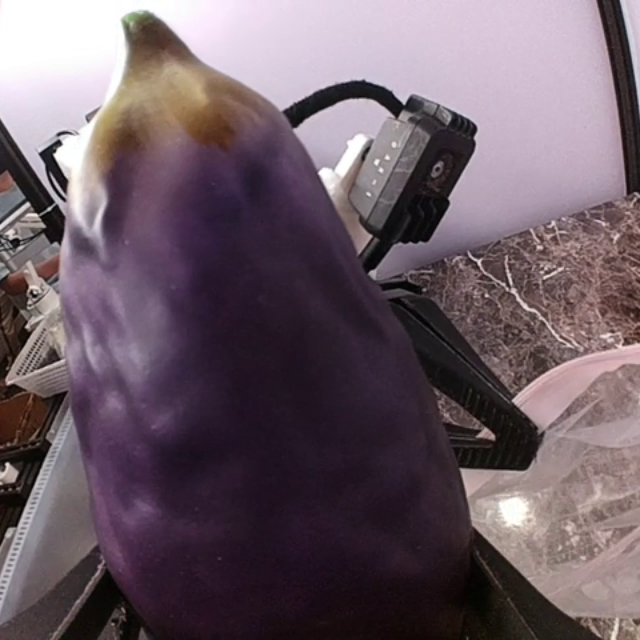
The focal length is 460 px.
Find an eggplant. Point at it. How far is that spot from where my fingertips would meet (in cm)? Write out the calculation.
Where the fingertips would meet: pixel (295, 552), depth ≈ 9.4 cm
Eggplant: pixel (278, 496), depth ≈ 5.6 cm
Ahead = object depth − fingertip depth = 5.6 − 9.4 = -3.8 cm
Right of the fingertips ≈ -0.2 cm
Down from the fingertips ≈ -2.9 cm
Straight-line distance = √(ahead² + right² + down²) = √((-3.8)² + (-0.2)² + (-2.9)²) = 4.8 cm
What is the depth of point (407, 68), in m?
0.601
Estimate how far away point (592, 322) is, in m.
0.496
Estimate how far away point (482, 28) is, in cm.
55.4
